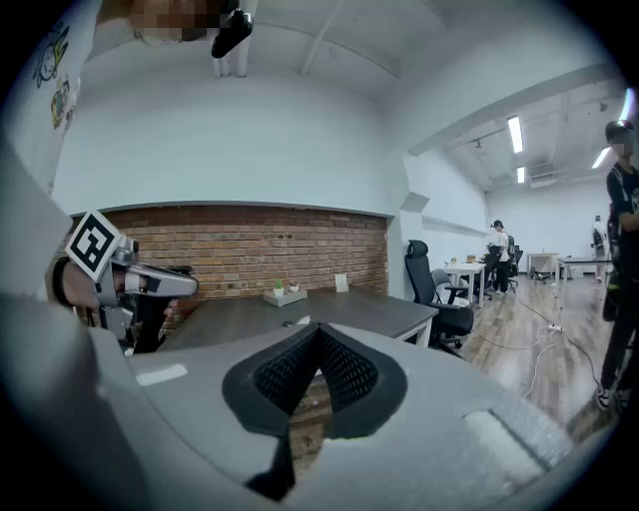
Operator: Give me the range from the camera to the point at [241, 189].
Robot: 898 mm
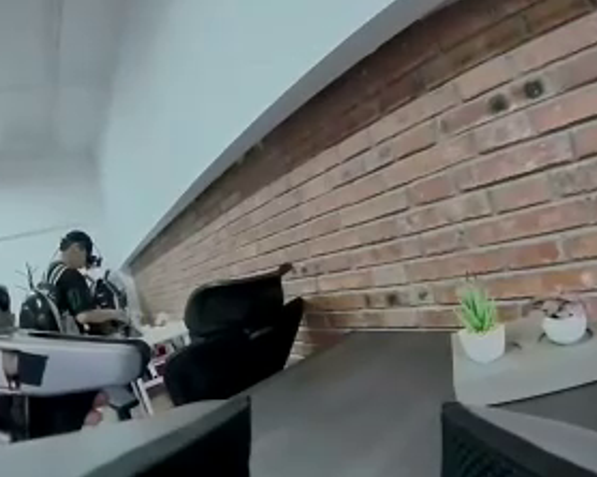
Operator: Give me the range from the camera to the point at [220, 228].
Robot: 1546 mm
